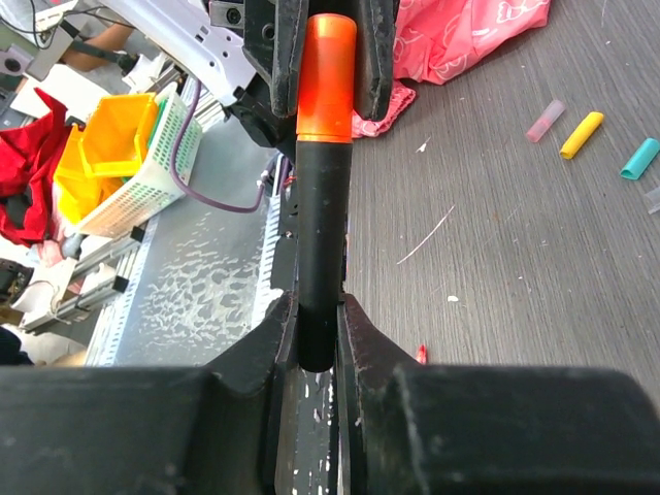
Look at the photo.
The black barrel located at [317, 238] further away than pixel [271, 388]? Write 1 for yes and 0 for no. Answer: 1
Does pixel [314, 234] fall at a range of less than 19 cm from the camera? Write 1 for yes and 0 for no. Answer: 1
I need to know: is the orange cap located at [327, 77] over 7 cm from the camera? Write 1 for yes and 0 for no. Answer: 1
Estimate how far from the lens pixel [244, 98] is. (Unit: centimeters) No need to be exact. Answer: 45 cm
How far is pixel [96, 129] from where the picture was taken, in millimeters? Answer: 842 mm
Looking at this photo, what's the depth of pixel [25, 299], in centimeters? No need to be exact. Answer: 101 cm
